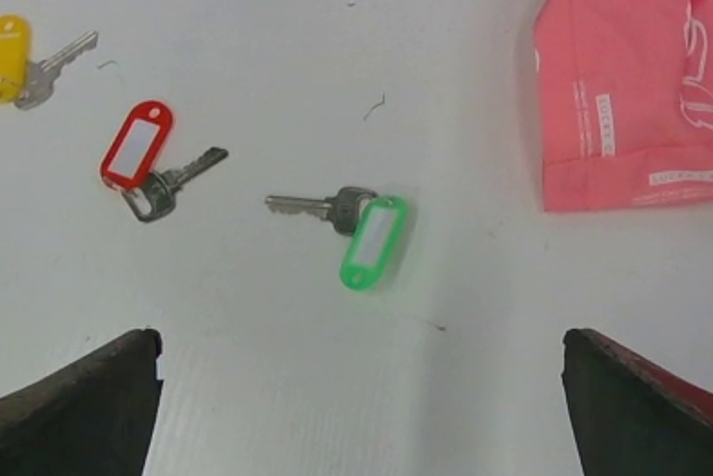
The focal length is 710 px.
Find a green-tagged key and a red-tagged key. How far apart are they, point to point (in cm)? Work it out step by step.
Green-tagged key: at (383, 215), depth ≈ 32.0 cm
Red-tagged key: at (129, 158), depth ≈ 33.6 cm
Offset across the image ≈ 12.4 cm
Depth offset = 33.6 − 32.0 = 1.6 cm
Straight-line distance = √(offset across the image² + depth offset²) = √(12.4² + 1.6²) = 12.5 cm
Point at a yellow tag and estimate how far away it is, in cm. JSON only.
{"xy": [9, 33], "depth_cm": 35.2}
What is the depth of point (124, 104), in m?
0.34
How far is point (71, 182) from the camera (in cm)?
33.5
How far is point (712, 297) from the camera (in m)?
0.32
